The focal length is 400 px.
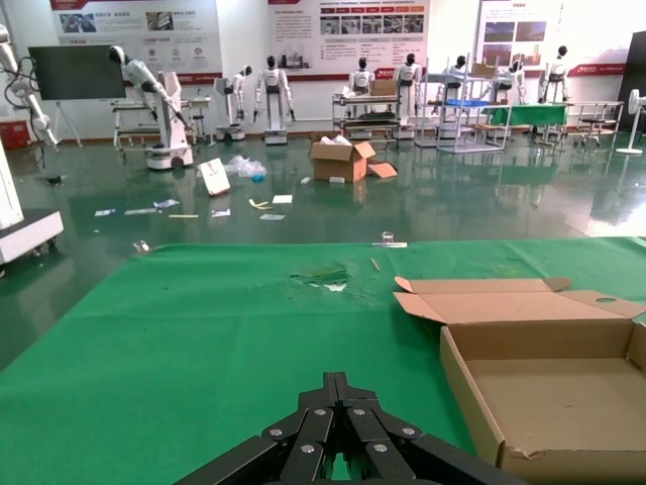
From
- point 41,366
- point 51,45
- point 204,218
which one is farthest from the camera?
point 51,45

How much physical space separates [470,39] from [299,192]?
11.768 feet

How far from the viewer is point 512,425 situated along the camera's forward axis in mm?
396

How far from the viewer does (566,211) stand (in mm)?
3105

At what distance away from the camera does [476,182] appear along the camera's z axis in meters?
3.871

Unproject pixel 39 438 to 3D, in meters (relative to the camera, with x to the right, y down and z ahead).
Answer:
(-0.282, 0.198, 0.394)

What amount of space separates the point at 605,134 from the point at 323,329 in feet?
21.467

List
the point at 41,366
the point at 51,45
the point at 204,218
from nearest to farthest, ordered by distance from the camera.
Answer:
the point at 41,366 → the point at 204,218 → the point at 51,45

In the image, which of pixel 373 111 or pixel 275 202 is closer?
pixel 275 202

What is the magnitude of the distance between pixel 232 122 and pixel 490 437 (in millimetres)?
5715

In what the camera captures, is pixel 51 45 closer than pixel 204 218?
No

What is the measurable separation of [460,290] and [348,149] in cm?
338.1

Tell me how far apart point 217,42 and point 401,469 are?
19.083ft

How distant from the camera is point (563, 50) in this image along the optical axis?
511.2cm

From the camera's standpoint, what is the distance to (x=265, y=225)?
300.4cm

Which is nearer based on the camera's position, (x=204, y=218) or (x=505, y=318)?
(x=505, y=318)

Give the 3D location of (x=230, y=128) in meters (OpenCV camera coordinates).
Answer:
(-1.279, -1.594, 5.648)

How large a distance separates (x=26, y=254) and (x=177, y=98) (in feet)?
8.408

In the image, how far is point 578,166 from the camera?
14.273 feet

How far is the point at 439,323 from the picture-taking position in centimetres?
54.1

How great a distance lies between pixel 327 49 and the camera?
17.397 feet

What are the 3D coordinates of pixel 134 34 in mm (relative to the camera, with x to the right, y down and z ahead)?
(-2371, -2626, 5009)

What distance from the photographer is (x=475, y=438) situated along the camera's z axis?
366 mm
